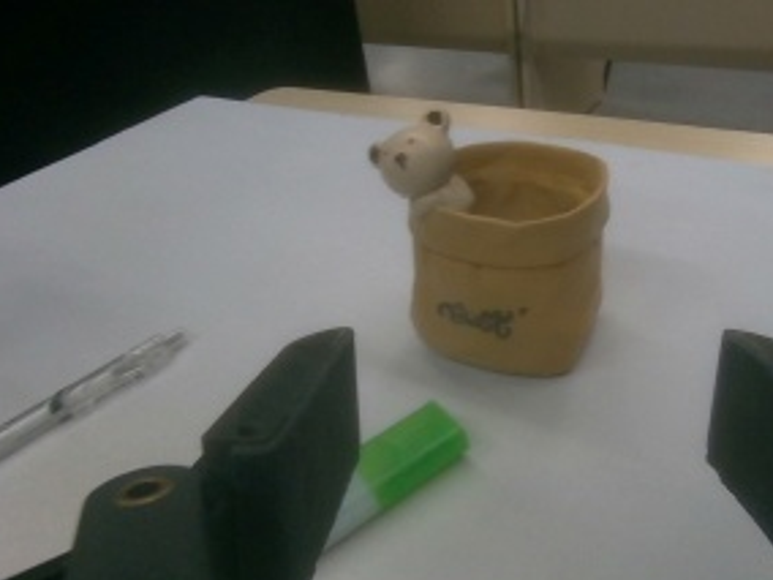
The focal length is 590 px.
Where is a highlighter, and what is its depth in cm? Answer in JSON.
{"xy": [401, 453], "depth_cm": 20.7}
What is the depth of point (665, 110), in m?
2.087
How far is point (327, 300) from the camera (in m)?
0.310
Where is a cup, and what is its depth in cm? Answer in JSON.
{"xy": [513, 260], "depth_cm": 21.1}
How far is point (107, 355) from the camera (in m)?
0.294
